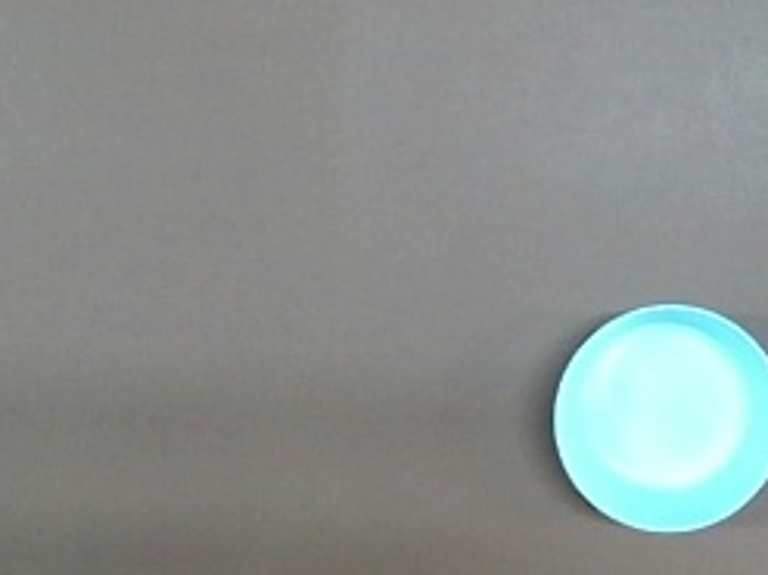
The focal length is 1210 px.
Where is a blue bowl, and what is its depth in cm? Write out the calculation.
Location: (666, 421)
Edge pixels: (670, 306), (670, 533)
Apparent size = 533 - 306 = 227 px
Actual size: about 12.0 cm
Depth = focal length * actual size / apparent size = 1210 * 12.0 / 227 = 64.0 cm
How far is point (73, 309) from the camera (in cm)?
66.5
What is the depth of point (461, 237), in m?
0.657
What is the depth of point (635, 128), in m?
0.649
